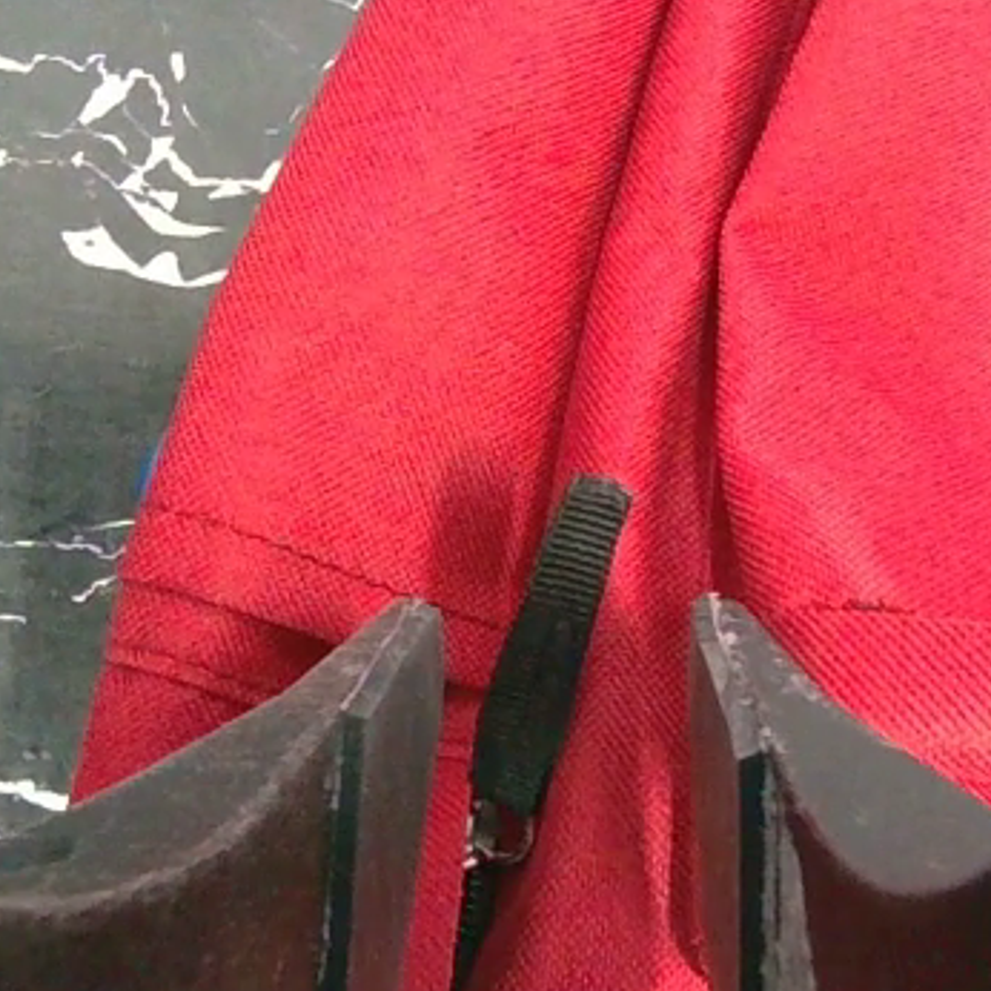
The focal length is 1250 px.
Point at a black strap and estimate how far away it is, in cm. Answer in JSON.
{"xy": [534, 688], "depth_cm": 16.0}
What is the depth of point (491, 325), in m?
0.183
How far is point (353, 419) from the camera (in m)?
0.171
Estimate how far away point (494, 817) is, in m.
0.164
